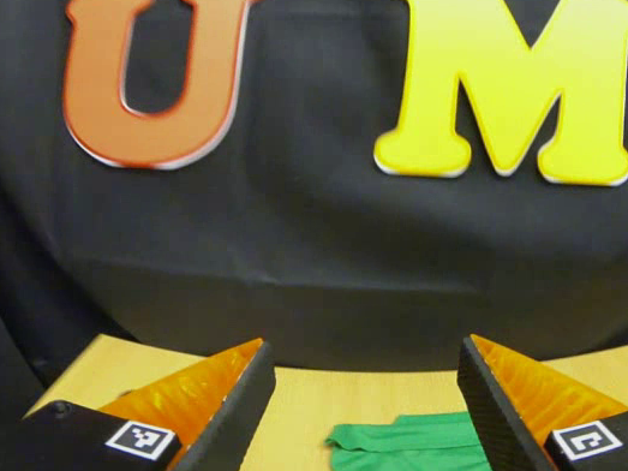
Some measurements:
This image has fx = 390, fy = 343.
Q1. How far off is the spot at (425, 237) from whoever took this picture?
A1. approximately 437 millimetres

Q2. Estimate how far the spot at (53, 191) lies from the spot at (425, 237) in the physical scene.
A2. approximately 526 millimetres

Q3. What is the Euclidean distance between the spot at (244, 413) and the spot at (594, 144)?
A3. approximately 484 millimetres

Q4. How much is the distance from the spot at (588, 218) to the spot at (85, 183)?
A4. approximately 676 millimetres

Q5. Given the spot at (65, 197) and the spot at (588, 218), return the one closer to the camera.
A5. the spot at (588, 218)

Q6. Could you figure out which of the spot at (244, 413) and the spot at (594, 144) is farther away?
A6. the spot at (594, 144)

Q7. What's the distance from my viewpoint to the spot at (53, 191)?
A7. approximately 472 millimetres

